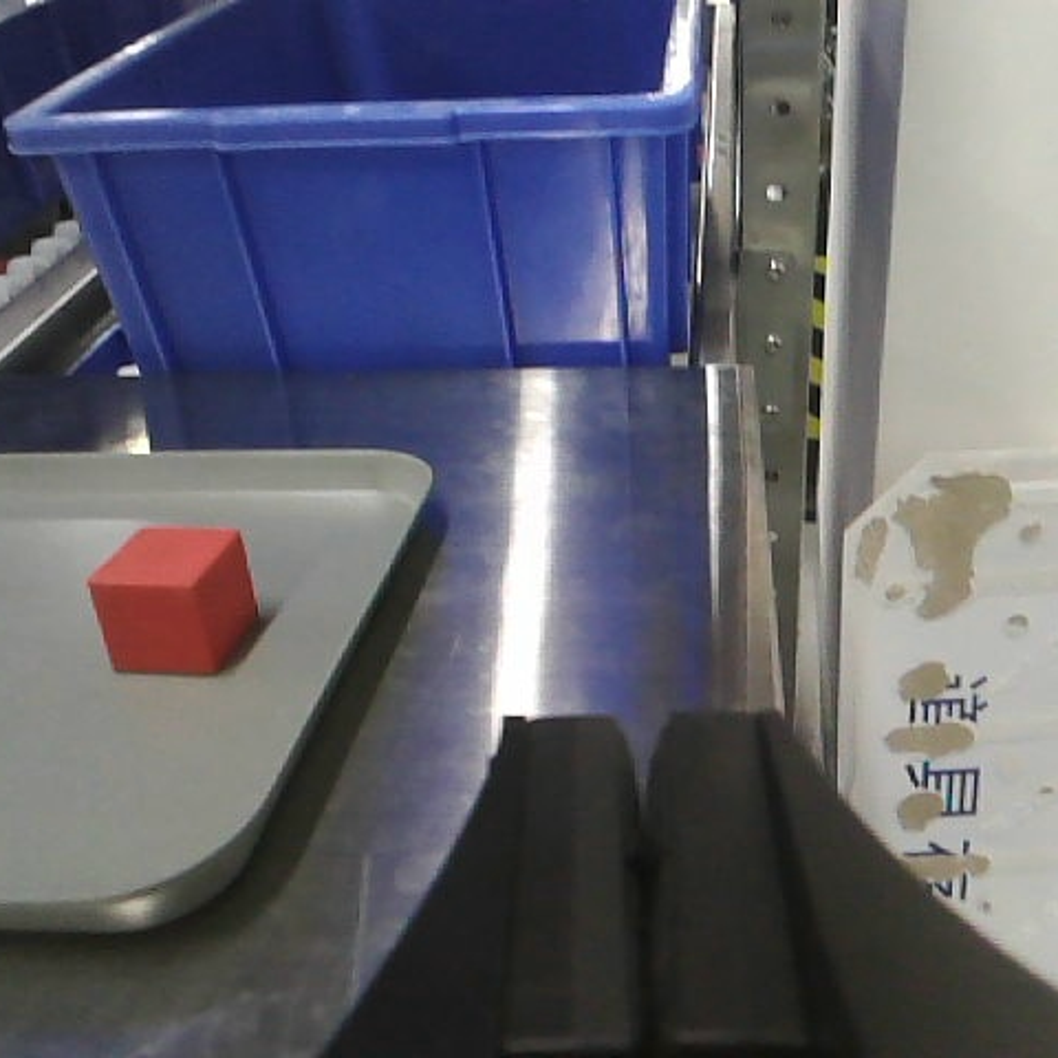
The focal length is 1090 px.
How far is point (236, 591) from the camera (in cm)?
36.6
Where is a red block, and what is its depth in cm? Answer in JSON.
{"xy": [175, 598], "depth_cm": 34.2}
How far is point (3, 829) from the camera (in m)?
0.309
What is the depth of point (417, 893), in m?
0.284
